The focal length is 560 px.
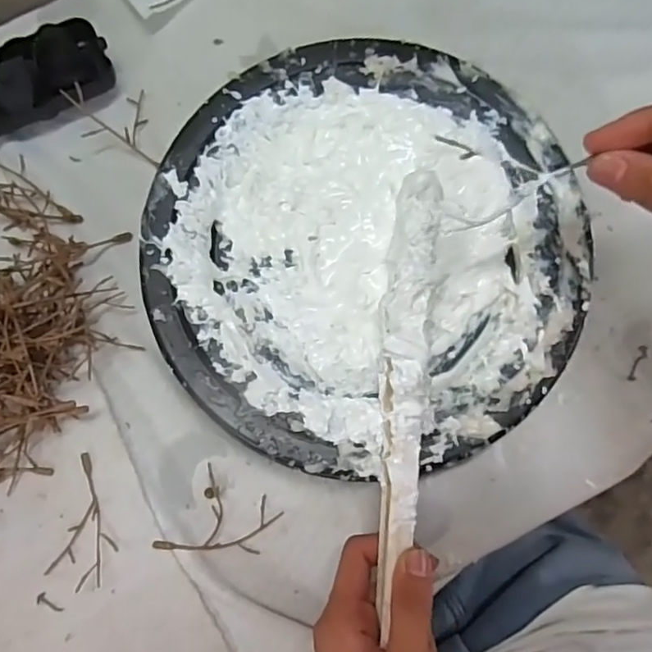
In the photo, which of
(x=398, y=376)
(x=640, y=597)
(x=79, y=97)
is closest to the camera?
(x=398, y=376)

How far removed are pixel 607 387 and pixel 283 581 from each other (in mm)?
254

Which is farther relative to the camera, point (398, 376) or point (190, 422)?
point (190, 422)

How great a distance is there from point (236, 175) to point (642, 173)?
0.224 m

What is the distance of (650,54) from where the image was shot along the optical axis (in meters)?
0.445

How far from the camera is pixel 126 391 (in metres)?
0.367

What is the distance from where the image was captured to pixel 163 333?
33.9cm

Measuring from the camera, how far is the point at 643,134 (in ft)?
0.828

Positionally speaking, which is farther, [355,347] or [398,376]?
[355,347]

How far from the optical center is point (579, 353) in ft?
1.274

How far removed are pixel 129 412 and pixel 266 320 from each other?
0.112 meters

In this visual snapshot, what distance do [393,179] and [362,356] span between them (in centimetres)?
11.4

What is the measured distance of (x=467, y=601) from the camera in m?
0.437

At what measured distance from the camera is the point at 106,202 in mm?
390

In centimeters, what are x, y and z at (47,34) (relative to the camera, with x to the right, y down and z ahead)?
(-18.7, -19.4, 37.9)

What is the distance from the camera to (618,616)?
0.410 metres

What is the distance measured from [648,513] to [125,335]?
1.083 m

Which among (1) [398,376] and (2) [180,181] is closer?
(1) [398,376]

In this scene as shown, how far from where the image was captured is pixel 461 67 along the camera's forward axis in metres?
0.370

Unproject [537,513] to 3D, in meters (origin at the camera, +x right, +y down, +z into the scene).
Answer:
(0.137, 0.123, 0.358)

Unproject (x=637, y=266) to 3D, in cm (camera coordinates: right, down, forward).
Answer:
(21.6, -4.0, 39.5)

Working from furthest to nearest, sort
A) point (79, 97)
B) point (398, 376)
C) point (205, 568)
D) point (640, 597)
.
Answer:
point (640, 597) > point (79, 97) > point (205, 568) > point (398, 376)

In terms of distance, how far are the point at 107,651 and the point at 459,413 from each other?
0.267 metres
